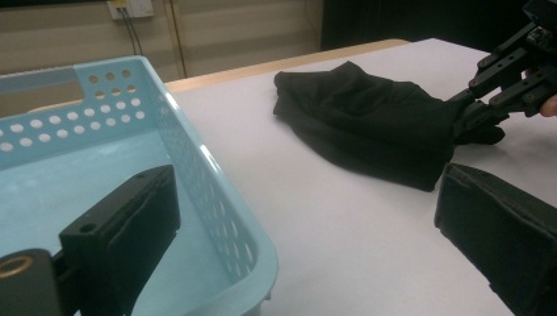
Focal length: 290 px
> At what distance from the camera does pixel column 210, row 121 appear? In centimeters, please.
roughly 35.4 centimetres
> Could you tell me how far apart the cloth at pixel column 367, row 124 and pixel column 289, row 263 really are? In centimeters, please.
roughly 15.8 centimetres
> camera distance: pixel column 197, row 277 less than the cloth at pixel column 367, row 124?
yep
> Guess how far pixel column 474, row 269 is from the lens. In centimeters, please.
roughly 19.3 centimetres
